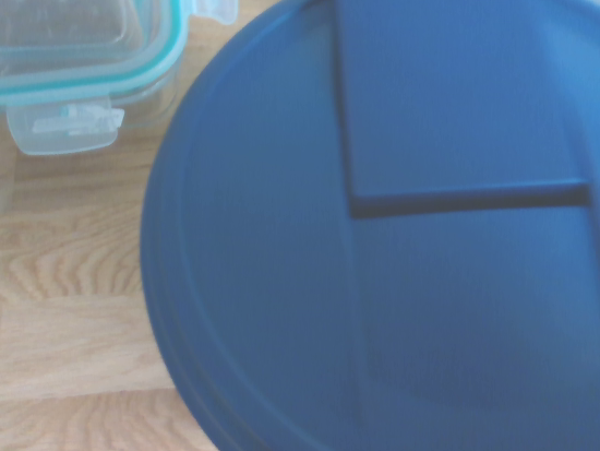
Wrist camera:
From the surface at column 45, row 450, how far is the surface at column 187, row 423 (centimetres)? No need to be exact. Digits only.
7
How far is the surface at column 94, row 167 away from the surface at column 8, row 239 (centimetres)? No need to be exact. Digits only.
6
50 cm — is the surface at column 94, row 167 closer than that to the camera? Answer yes or no.
Yes.
Find the distance between the surface at column 45, row 450 and the camera. In centimetres, please. No need to be exact. Digits only.
32
